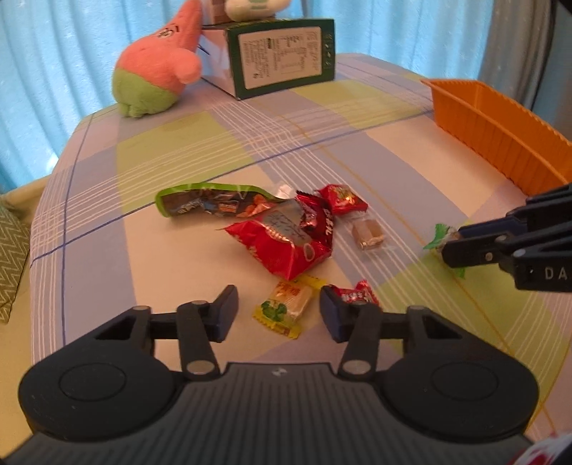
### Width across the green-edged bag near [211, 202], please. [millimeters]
27

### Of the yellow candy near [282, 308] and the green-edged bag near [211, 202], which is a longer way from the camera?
green-edged bag

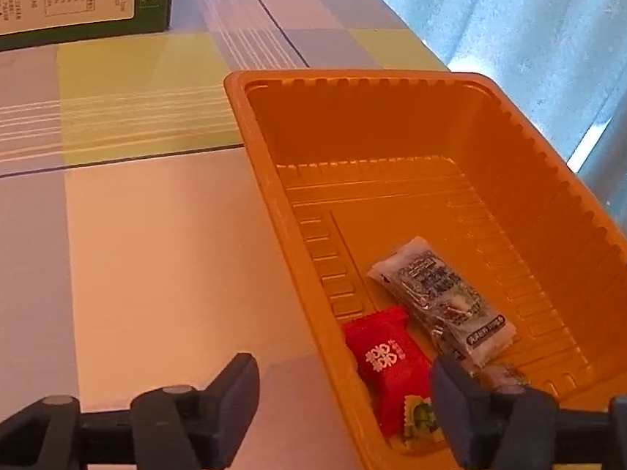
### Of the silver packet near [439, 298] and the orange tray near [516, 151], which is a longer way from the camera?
orange tray

